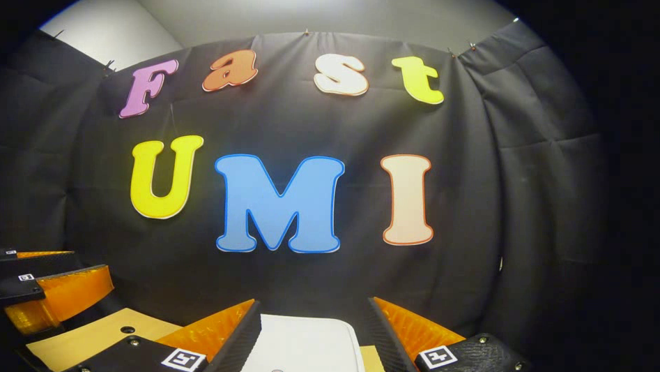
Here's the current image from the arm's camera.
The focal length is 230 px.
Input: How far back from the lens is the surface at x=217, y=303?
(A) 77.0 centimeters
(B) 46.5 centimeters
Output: B
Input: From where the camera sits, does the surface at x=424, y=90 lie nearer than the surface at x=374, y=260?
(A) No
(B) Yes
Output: A
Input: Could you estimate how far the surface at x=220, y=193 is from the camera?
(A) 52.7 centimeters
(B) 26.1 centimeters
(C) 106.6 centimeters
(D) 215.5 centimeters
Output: A
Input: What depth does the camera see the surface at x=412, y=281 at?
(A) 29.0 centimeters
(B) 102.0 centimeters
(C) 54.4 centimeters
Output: C
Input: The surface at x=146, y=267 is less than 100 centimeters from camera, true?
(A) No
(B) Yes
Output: B
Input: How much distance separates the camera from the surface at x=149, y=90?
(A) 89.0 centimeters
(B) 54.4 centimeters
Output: B
